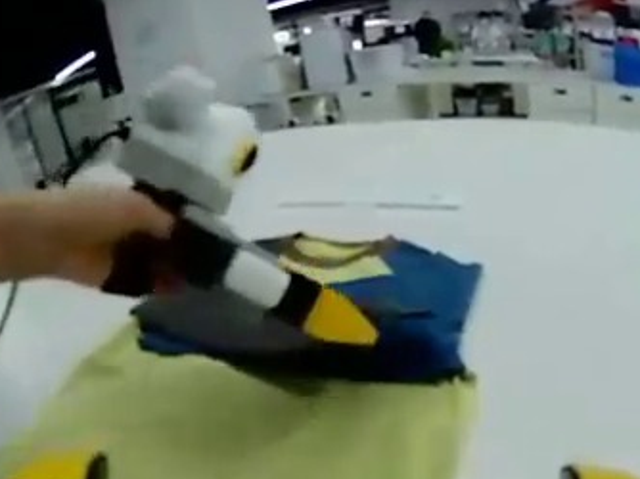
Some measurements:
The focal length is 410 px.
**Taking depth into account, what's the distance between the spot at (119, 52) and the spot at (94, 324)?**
130.8 inches

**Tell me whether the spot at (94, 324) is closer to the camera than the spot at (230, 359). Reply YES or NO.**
NO

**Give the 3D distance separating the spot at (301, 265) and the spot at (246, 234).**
5.9 inches

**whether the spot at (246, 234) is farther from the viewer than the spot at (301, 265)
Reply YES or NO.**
YES

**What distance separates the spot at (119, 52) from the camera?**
113.0 inches

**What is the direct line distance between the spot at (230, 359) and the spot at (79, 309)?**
11.3 inches

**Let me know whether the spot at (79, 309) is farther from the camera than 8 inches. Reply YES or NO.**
YES

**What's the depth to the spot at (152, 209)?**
8.0 inches

